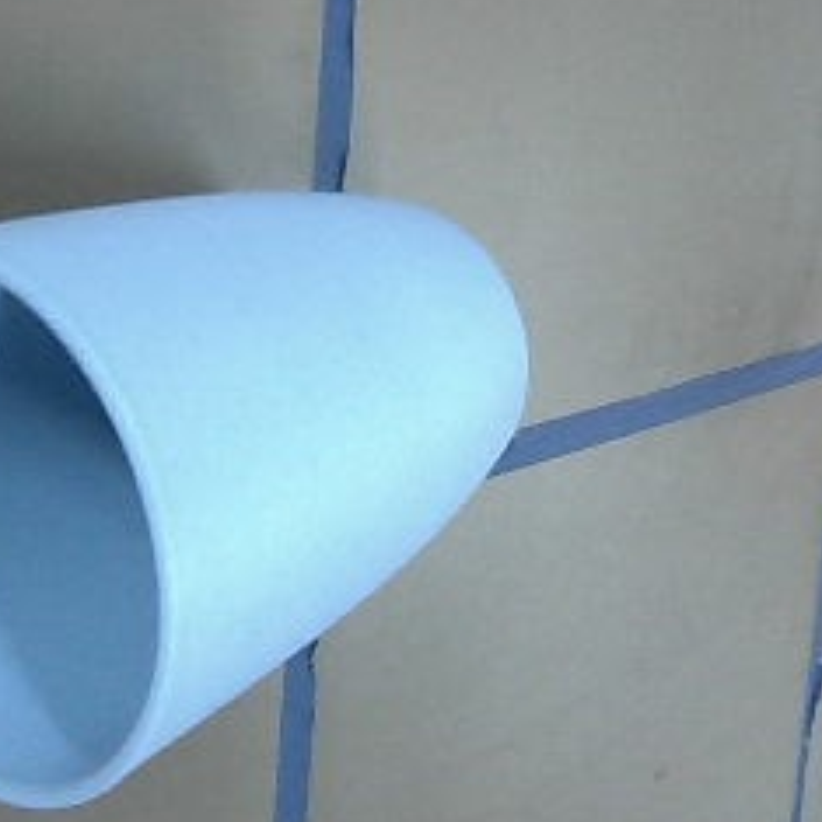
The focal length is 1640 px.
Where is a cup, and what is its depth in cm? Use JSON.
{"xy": [36, 494], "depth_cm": 26.0}
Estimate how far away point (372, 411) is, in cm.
23.4
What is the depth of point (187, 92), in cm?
29.4
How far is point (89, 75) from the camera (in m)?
0.28
